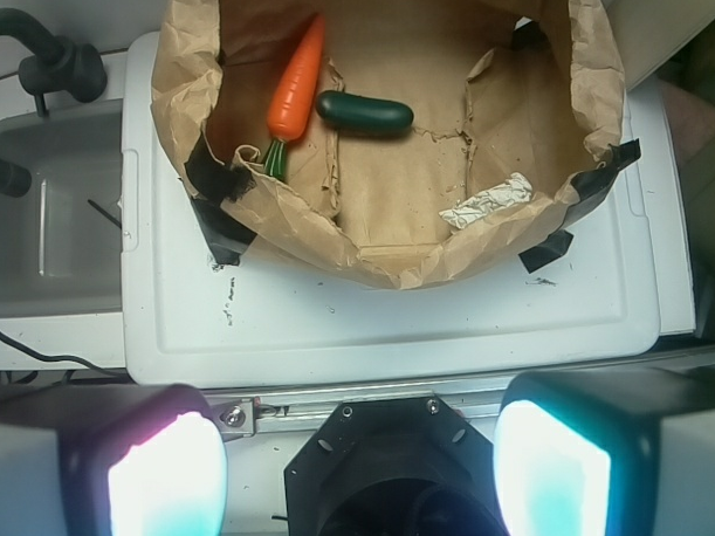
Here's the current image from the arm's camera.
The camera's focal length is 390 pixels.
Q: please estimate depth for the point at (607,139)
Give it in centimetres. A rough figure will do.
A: 18
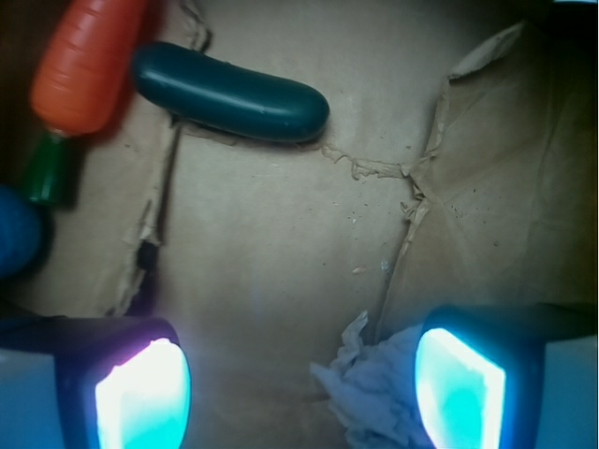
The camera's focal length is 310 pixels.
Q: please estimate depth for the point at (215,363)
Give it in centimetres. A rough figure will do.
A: 14
